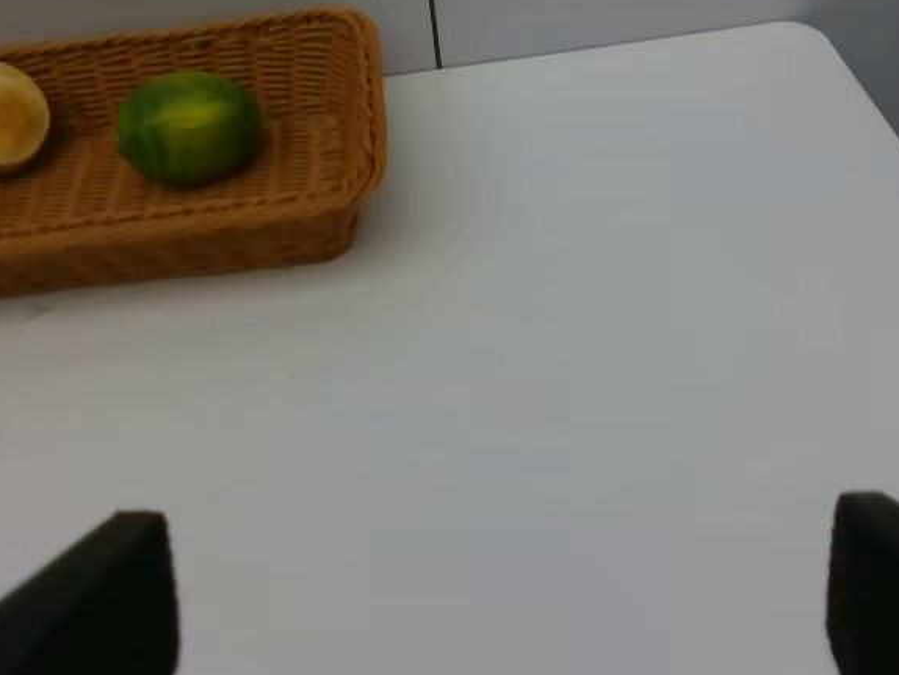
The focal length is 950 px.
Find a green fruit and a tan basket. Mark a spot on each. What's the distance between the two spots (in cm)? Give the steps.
Green fruit: pixel (190, 124), depth ≈ 54.6 cm
Tan basket: pixel (79, 221), depth ≈ 49.6 cm
Gap in the image plane ≈ 7.3 cm
Depth gap = 54.6 - 49.6 = 5.0 cm
Straight-line distance = √(gap in the image plane² + depth gap²) = √(7.3² + 5.0²) = 8.8 cm
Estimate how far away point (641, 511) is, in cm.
41.8
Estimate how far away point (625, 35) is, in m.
0.677
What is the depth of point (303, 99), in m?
0.635
